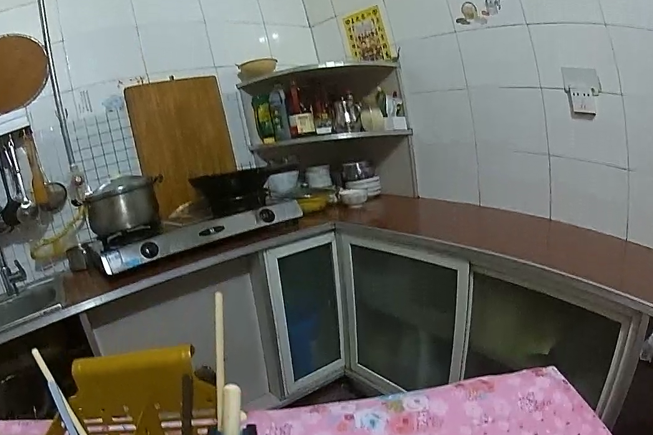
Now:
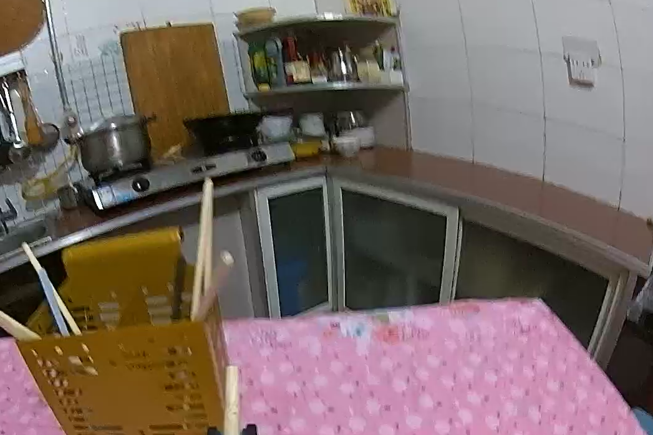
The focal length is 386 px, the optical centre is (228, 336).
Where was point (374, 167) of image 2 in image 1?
[382, 219]
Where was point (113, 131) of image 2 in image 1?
[120, 194]
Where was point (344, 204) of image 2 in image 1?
[354, 260]
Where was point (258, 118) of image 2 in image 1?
[264, 174]
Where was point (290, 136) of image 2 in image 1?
[297, 191]
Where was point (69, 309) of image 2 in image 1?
[83, 423]
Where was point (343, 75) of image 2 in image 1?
[348, 124]
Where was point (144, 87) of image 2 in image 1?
[149, 143]
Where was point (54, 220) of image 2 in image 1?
[64, 282]
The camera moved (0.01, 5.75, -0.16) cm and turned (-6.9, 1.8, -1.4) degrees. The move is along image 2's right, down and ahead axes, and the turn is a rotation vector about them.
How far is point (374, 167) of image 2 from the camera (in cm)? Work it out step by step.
Same point in image 1: (382, 219)
Lens distortion: too large to triangulate
Depth by eye: about 115.4 cm
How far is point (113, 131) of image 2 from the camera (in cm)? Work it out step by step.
Same point in image 1: (120, 194)
Lens distortion: too large to triangulate
Depth by eye: about 105.5 cm
